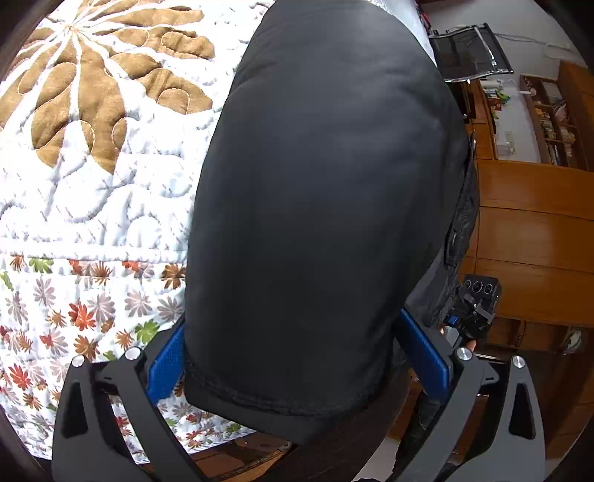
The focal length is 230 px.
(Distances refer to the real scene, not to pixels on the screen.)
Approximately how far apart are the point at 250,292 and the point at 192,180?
96mm

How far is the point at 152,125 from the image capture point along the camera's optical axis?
0.111 meters

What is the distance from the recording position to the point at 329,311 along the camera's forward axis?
84mm

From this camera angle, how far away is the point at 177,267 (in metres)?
0.138

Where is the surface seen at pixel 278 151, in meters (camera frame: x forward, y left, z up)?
(0.082, 0.008, 0.035)

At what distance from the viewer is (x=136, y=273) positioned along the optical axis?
4.58 inches

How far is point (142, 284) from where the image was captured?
120 millimetres

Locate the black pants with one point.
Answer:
(326, 208)

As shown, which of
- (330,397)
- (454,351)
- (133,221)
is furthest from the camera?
(133,221)

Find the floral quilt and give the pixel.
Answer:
(93,193)

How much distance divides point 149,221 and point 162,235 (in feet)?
0.042

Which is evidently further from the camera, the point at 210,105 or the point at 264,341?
the point at 210,105

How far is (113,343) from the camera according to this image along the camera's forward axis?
10.3 centimetres

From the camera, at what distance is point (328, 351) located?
0.085 m

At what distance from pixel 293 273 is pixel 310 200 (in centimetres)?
2.7

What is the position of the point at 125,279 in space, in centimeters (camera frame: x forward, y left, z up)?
(11.1, 10.7, -2.2)

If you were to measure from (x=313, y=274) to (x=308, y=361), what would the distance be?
1.46 inches

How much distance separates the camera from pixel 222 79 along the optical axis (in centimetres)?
14.4

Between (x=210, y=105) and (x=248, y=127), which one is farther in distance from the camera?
(x=210, y=105)
